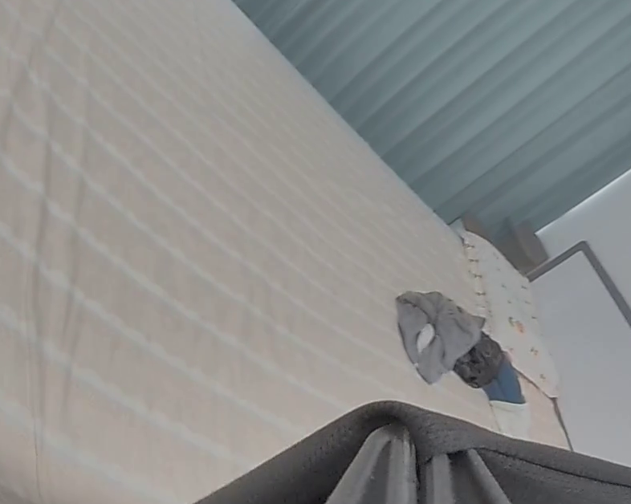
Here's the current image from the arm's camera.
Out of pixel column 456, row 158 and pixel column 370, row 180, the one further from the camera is pixel column 456, row 158.
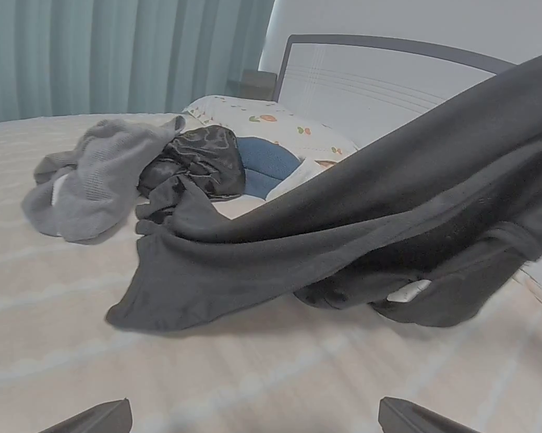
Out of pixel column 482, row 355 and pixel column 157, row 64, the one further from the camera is pixel column 157, row 64.
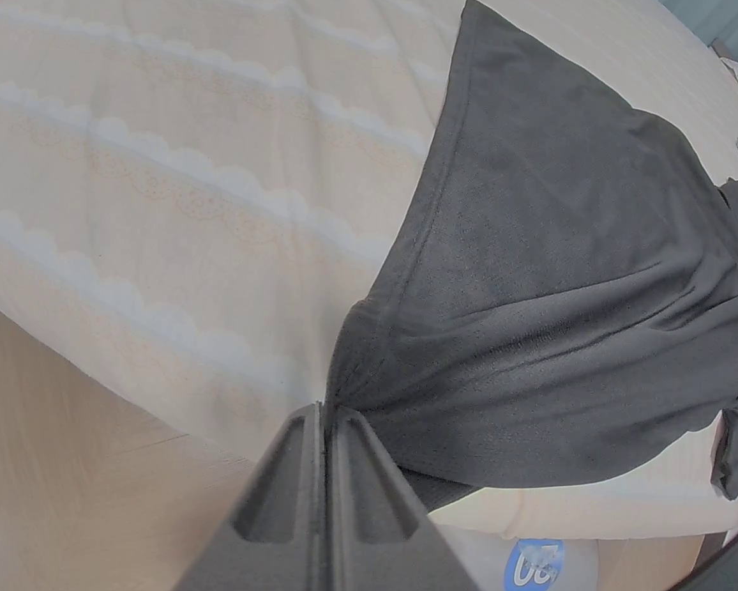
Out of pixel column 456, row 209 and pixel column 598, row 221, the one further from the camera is pixel column 598, row 221.
